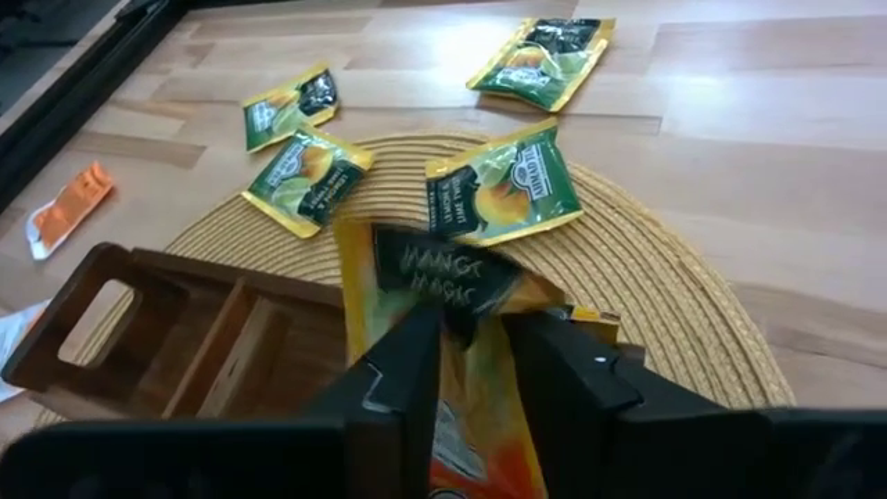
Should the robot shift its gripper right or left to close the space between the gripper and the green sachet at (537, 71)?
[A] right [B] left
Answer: A
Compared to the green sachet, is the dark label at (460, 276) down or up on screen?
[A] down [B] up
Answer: A
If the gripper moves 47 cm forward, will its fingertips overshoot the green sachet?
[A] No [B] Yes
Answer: B
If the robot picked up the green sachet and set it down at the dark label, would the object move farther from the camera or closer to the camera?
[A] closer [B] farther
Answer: A
